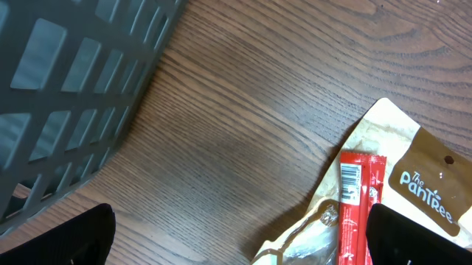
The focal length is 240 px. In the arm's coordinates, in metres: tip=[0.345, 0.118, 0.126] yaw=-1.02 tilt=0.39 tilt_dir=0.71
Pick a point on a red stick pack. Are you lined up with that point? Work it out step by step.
Red stick pack: pixel (363, 166)
Spot straight below the gripper: (245, 159)
Offset right in the image ~ 0.096 m
Offset up in the image ~ 0.001 m
Image right, in the arm's axes = (cos(yaw), sin(yaw)) = (cos(-1.02), sin(-1.02)) = (0.523, -0.852)
Image up, in the arm's axes = (-sin(yaw), cos(yaw)) = (0.852, 0.523)
Move = offset right * image right + offset up * image up = 0.096 * (0.523, -0.852) + 0.001 * (0.852, 0.523) = (0.051, -0.081) m
Goal = tip + move = (0.345, 0.118) + (0.051, -0.081) = (0.396, 0.037) m
Distance to move = sqrt(0.051**2 + (-0.081)**2) = 0.096 m
Lined up (within 0.02 m)? 0.096 >= 0.02, so no
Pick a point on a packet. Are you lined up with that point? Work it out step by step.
Packet: pixel (426, 191)
Spot straight below the gripper: (245, 159)
Offset right in the image ~ 0.151 m
Offset up in the image ~ -0.020 m
Image right, in the arm's axes = (cos(yaw), sin(yaw)) = (cos(-1.02), sin(-1.02)) = (0.523, -0.852)
Image up, in the arm's axes = (-sin(yaw), cos(yaw)) = (0.852, 0.523)
Move = offset right * image right + offset up * image up = 0.151 * (0.523, -0.852) + (-0.020) * (0.852, 0.523) = (0.062, -0.139) m
Goal = tip + move = (0.345, 0.118) + (0.062, -0.139) = (0.407, -0.021) m
Distance to move = sqrt(0.062**2 + (-0.139)**2) = 0.152 m
Lined up (within 0.02 m)? 0.152 >= 0.02, so no
